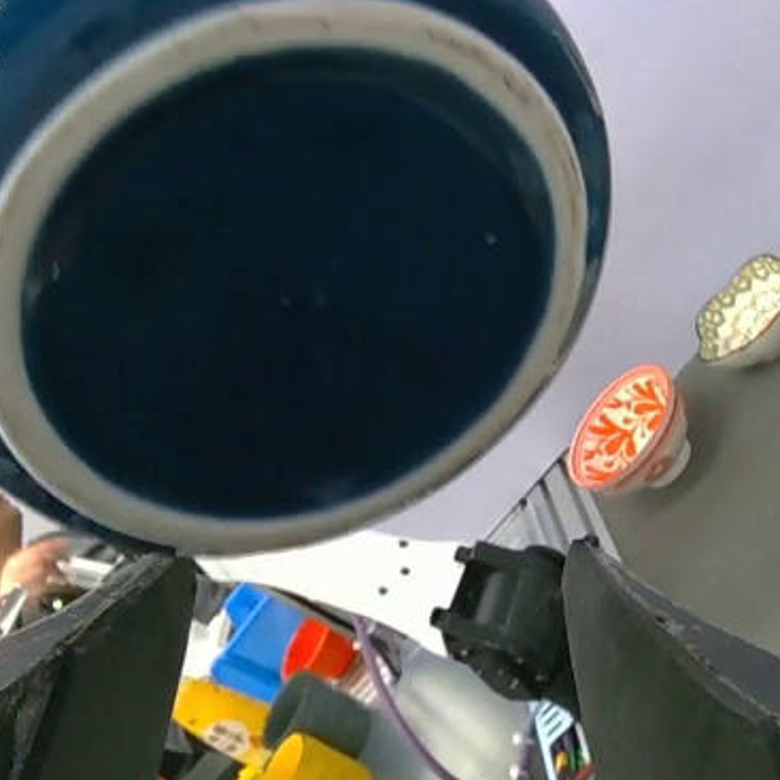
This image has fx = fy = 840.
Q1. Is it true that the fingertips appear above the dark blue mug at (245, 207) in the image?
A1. no

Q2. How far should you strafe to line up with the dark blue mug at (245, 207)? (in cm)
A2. left: 1.5 cm

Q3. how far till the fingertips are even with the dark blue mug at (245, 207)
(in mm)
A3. 10 mm

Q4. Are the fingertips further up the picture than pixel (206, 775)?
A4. yes

